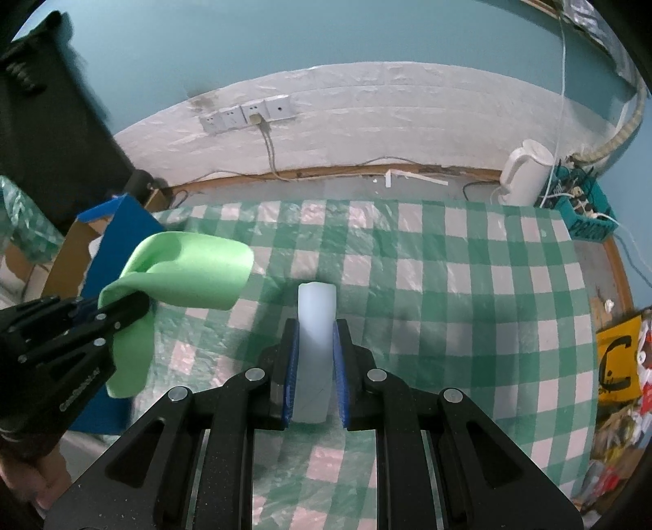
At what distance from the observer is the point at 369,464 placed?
175 mm

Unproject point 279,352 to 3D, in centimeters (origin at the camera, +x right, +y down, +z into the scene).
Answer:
(-1.3, 3.3, 8.9)

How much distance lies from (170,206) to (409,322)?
1129mm

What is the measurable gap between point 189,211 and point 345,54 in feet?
1.878

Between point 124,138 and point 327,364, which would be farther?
point 124,138

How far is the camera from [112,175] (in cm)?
79.9

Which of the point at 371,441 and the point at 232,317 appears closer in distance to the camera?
the point at 371,441

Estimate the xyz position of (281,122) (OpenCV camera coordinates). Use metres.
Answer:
(-0.110, -0.461, 0.726)

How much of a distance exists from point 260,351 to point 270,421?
201 millimetres

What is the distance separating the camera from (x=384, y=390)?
6.7 cm

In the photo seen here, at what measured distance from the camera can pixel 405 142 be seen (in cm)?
72.6

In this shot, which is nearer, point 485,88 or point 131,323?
point 131,323

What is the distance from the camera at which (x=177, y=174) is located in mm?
960

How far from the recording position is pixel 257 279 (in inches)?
11.49

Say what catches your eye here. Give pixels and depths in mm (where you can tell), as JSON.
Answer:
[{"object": "socket strip", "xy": [248, 111], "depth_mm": 690}, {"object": "white foam block", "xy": [316, 321], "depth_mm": 115}, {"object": "white kettle", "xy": [525, 175]}]

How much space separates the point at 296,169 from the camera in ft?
2.954

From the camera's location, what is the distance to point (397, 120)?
2.162ft

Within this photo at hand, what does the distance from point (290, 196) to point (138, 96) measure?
0.732m
